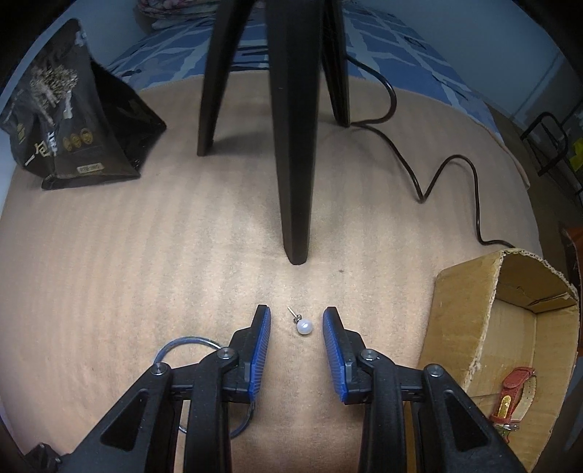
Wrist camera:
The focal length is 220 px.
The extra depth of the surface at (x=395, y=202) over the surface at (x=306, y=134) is 71 millimeters.
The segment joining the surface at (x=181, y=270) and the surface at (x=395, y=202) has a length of 157 millimeters.
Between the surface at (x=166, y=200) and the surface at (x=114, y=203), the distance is 61 millimeters.
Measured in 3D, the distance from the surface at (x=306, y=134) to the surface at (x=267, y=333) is 94 millimeters.
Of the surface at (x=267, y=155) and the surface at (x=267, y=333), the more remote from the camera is the surface at (x=267, y=155).
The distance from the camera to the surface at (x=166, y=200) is 147 millimeters.
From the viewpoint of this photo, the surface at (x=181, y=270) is 132 millimeters away.
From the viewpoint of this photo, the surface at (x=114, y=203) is 146 millimeters away.
